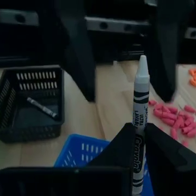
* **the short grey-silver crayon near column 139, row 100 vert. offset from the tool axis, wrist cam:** 2cm up.
